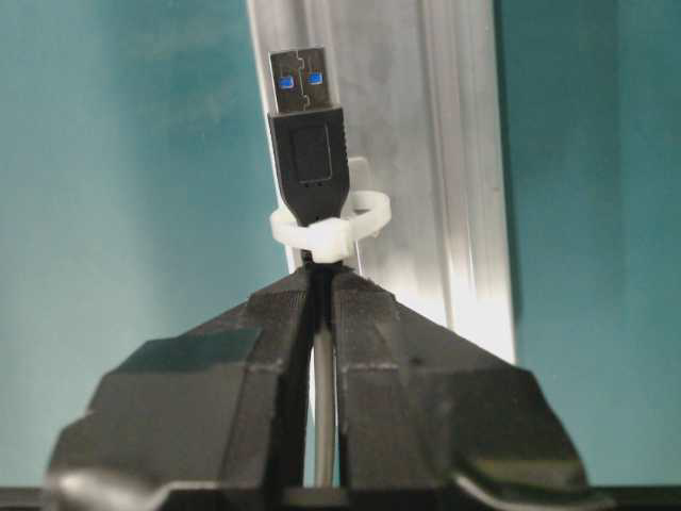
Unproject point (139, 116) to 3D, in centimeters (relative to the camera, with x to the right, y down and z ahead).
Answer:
(-5.6, -4.2, 19.6)

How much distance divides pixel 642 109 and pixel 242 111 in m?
0.118

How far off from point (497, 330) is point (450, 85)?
2.99 inches

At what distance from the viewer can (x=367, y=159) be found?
0.192 meters

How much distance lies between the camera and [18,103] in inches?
7.59

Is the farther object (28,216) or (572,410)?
(572,410)

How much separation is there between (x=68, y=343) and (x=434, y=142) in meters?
0.127

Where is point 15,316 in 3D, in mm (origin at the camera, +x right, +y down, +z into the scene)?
(-98, 16, 211)

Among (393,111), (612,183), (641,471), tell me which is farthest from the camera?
(641,471)

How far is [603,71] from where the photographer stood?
0.660 ft

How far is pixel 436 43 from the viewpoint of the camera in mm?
178

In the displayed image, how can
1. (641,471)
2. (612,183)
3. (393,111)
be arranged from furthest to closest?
(641,471) → (612,183) → (393,111)

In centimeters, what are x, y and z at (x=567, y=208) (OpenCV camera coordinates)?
(7.1, -1.8, 21.2)

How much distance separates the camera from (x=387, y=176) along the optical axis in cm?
19.4

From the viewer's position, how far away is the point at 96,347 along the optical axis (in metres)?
0.215

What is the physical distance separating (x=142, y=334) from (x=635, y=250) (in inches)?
6.15

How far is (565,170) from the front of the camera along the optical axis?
0.208m

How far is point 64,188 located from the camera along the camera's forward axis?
20.0cm

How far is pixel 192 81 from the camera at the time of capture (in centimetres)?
19.4

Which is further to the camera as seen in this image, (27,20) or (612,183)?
(612,183)

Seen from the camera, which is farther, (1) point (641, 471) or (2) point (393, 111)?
(1) point (641, 471)

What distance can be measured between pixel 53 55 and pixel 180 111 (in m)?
0.037
